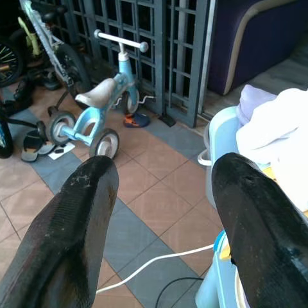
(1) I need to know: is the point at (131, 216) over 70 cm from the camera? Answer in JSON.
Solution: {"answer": true}
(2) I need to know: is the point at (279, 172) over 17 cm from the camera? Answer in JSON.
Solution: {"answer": true}
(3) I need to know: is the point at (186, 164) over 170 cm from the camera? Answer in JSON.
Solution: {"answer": false}
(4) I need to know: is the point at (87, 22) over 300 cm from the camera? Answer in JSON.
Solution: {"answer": false}
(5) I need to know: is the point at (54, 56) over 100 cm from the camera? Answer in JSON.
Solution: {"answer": true}
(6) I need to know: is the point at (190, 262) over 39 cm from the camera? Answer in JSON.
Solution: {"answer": true}
